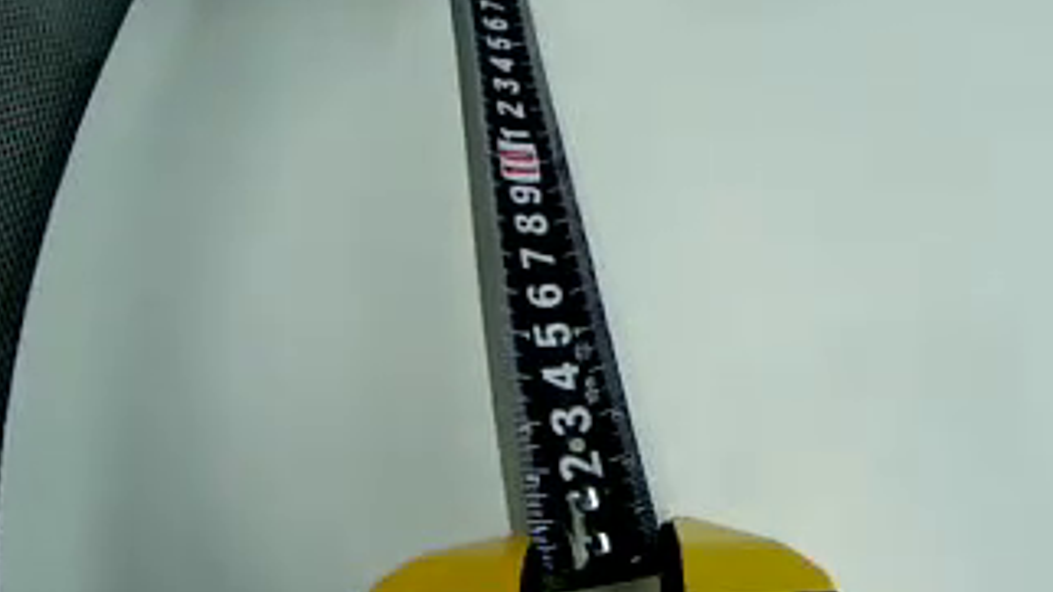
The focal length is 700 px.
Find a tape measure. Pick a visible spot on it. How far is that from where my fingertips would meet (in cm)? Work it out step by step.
Where the fingertips would meet: at (598, 523), depth ≈ 12.5 cm
Tape measure: at (570, 449), depth ≈ 12.7 cm
Forward = object depth - fingertip depth = 12.7 - 12.5 = 0.2 cm
Right of the fingertips ≈ -0.5 cm
Down from the fingertips ≈ -1.5 cm
Total distance = √(forward² + right² + down²) = √(0.2² + (-0.5)² + (-1.5)²) = 1.6 cm
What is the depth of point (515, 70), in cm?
20.1
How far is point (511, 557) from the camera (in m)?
0.09
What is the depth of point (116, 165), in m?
0.20
